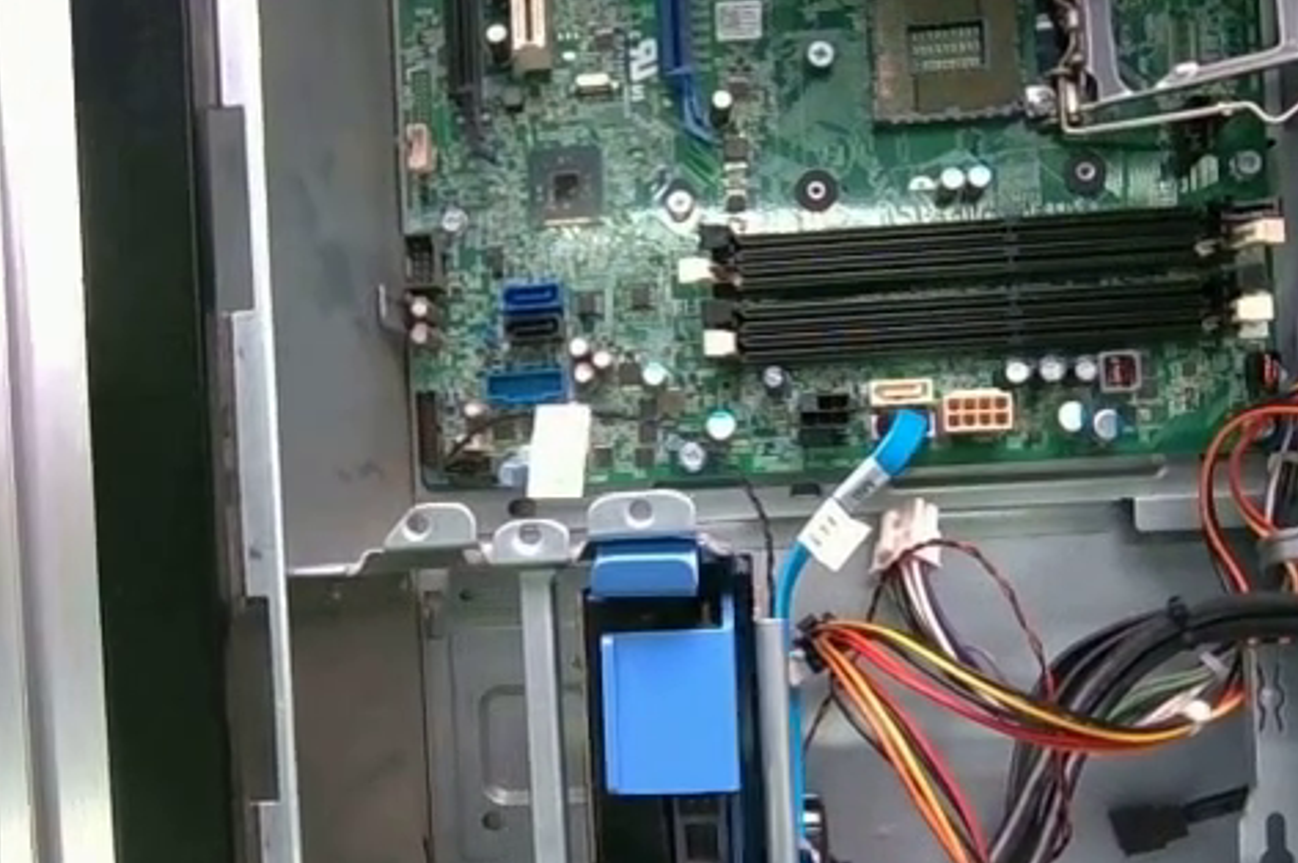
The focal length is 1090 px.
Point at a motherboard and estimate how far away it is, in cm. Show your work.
Location: (752, 185)
Opposite edges: (405, 185), (1271, 185)
Size in pixels = 1271 − 405 = 866 px
Real size ≈ 24.6 cm
Distance from the camera = focal length × real size ÷ size in pixels = 1090 × 24.6 ÷ 866 = 31.0 cm
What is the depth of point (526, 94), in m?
0.32
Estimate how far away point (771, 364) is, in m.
0.31
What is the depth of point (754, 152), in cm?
31.0
